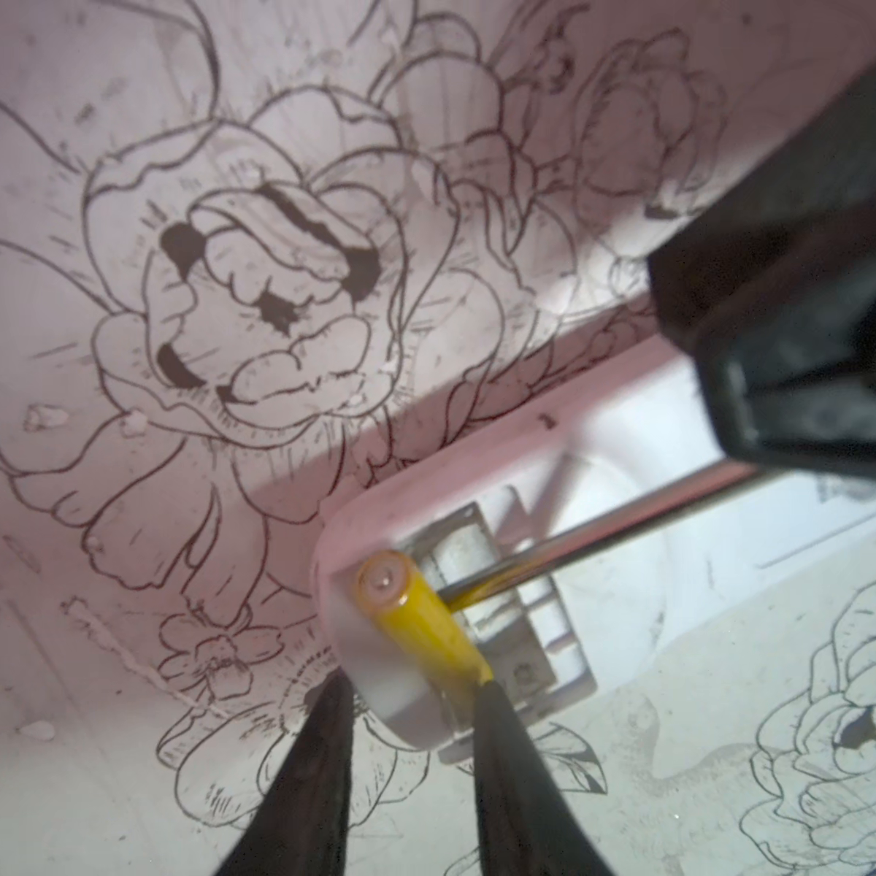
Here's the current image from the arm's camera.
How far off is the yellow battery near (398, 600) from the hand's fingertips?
1.1in from the fingertips.
